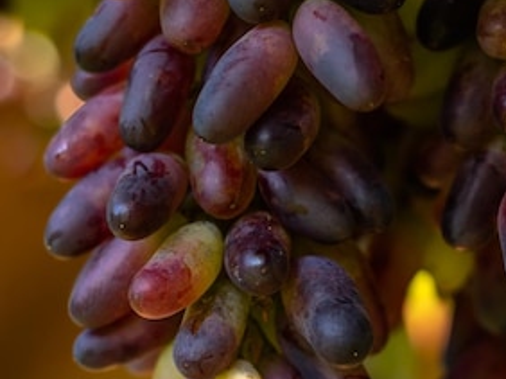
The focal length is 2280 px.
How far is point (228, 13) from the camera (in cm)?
52.0
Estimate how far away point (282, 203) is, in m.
0.51
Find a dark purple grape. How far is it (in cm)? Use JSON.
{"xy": [155, 94], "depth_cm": 50.8}
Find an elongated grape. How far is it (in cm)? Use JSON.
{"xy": [244, 81], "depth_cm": 49.2}
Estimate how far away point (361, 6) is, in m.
0.51
